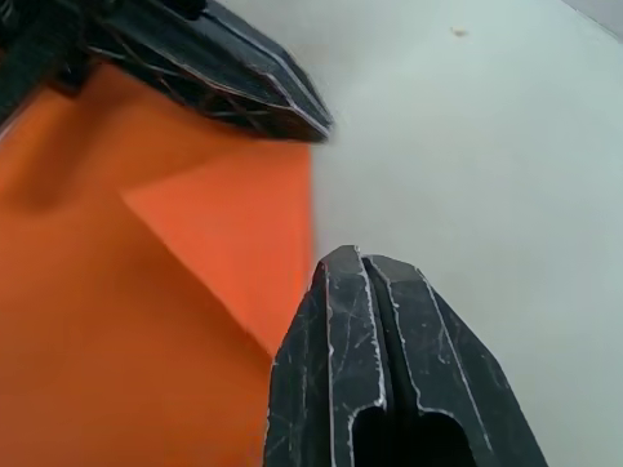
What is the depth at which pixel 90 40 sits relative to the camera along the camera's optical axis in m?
0.132

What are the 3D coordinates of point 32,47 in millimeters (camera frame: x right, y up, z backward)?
(-70, 47, -125)

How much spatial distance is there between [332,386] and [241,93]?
3.57 inches

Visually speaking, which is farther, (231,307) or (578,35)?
(578,35)

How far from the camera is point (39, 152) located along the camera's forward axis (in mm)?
138

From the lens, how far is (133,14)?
12.6 centimetres

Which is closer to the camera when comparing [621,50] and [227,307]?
[227,307]

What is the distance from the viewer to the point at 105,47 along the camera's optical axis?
13.1 cm

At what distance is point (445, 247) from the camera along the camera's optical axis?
0.415ft

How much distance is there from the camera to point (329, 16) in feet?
0.542

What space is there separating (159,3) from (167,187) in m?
0.047

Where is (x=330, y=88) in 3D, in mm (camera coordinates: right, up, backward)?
(6, 44, -151)

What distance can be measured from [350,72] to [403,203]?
0.049m

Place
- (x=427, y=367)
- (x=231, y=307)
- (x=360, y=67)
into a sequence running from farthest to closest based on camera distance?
(x=360, y=67)
(x=231, y=307)
(x=427, y=367)

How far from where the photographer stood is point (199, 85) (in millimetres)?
133

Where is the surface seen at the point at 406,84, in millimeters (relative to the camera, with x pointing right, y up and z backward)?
(29, 46, -152)

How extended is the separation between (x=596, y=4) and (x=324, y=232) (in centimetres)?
14.5

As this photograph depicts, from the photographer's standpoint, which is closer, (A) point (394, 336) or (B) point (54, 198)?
(A) point (394, 336)

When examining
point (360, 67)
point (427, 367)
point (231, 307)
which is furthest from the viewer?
point (360, 67)

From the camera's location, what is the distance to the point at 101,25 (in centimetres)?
12.7

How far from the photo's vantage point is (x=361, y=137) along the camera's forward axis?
143 mm
